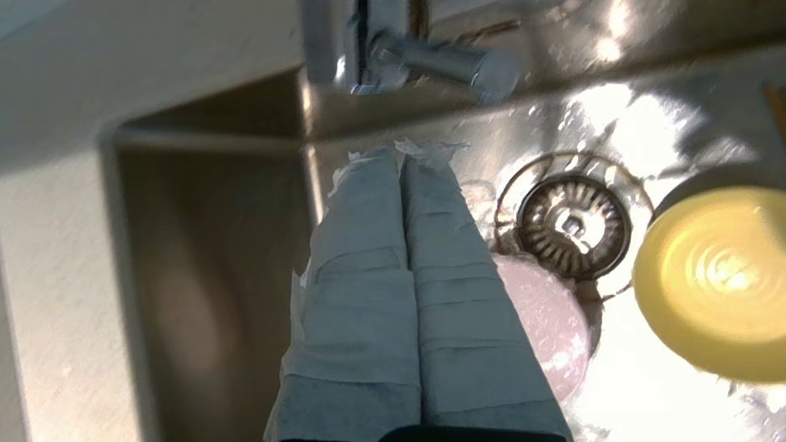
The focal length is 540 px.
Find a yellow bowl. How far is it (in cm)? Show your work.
Location: (750, 281)
Edges: (749, 383), (758, 187)
Span in pixels = √((758 - 749)² + (383 - 187)²) = 196 px
Real span ≈ 12.6 cm
Distance from the camera = focal length × real span / span in pixels = 540 × 12.6 / 196 = 34.7 cm
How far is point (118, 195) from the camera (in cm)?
40.2
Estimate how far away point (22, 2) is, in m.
0.365
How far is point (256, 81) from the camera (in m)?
0.302
